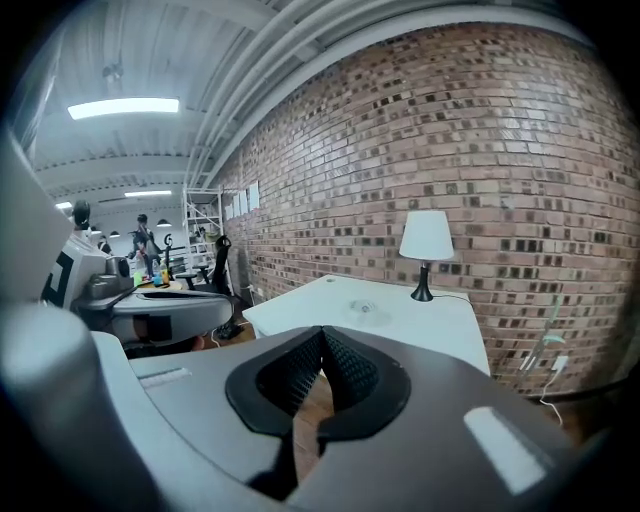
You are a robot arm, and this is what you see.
- Please tell me the depth of the lamp at pixel 425,250 as seen from the camera. Tell me briefly.
- About 458 mm.
